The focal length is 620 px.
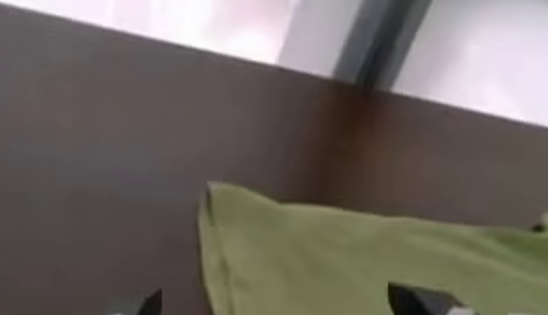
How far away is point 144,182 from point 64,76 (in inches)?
5.80

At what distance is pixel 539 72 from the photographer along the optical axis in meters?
0.951

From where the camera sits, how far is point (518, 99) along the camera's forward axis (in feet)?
3.191

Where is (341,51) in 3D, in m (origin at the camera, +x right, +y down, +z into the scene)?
(0.094, -0.148, 0.875)

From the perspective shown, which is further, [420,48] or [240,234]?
[420,48]

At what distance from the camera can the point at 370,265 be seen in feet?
1.416

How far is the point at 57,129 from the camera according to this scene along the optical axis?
459mm

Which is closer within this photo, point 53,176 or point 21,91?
point 53,176

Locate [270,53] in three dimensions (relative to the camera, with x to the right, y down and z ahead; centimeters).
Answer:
(-0.6, -14.2, 85.0)

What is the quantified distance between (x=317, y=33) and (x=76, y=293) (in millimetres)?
587

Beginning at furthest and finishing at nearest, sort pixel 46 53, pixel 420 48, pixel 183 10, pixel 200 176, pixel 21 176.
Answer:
pixel 420 48 → pixel 183 10 → pixel 46 53 → pixel 200 176 → pixel 21 176

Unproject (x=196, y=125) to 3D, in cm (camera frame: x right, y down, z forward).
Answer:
(-6.6, -2.7, 52.5)

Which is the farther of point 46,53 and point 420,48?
point 420,48

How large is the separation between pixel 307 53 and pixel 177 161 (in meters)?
0.431

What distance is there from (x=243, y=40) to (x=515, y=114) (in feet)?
1.504

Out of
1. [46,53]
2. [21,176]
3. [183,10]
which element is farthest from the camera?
[183,10]

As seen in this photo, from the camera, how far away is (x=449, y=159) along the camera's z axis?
617 millimetres

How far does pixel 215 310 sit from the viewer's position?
0.364 m

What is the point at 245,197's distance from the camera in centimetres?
45.8

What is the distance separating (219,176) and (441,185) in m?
0.216

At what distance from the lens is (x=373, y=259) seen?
439 millimetres

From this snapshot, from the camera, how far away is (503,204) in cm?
57.5

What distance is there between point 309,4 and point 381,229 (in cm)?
43.8
